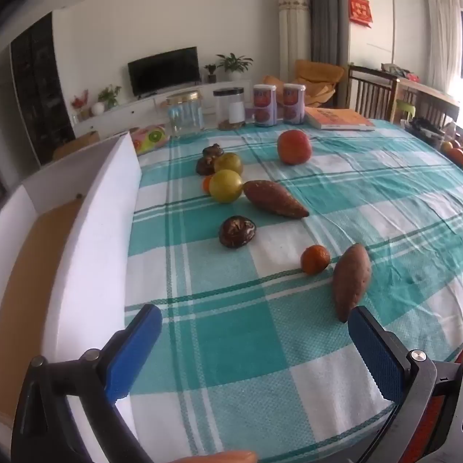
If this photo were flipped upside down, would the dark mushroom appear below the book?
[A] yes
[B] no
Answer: [B] no
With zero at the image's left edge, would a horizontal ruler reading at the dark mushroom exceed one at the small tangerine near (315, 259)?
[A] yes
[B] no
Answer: [B] no
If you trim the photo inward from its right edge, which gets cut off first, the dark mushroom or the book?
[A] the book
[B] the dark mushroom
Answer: [A] the book
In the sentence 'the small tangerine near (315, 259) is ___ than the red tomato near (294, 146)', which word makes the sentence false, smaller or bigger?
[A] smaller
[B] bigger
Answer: [B] bigger
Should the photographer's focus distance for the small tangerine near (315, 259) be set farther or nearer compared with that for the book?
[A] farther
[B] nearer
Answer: [B] nearer
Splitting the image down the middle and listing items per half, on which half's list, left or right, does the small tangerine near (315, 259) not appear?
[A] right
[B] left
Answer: [B] left
